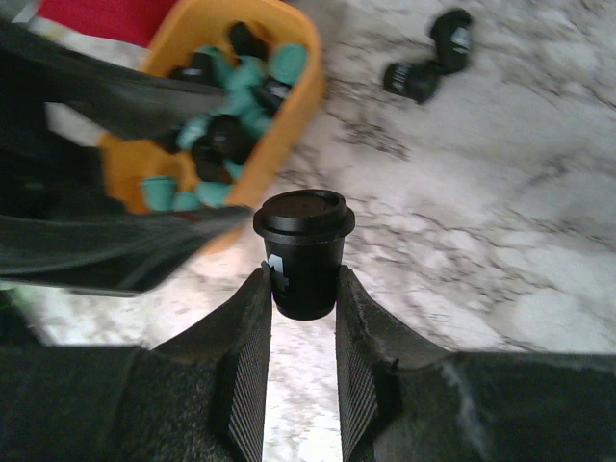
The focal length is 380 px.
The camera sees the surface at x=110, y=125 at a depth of 22.1 centimeters.
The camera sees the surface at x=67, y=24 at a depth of 41.0 centimeters.
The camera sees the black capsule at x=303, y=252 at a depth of 12.7 centimeters.
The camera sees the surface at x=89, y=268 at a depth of 17.5 centimeters.
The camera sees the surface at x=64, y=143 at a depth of 20.7 centimeters.
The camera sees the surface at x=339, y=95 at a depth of 35.9 centimeters.
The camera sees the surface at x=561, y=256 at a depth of 28.1 centimeters.
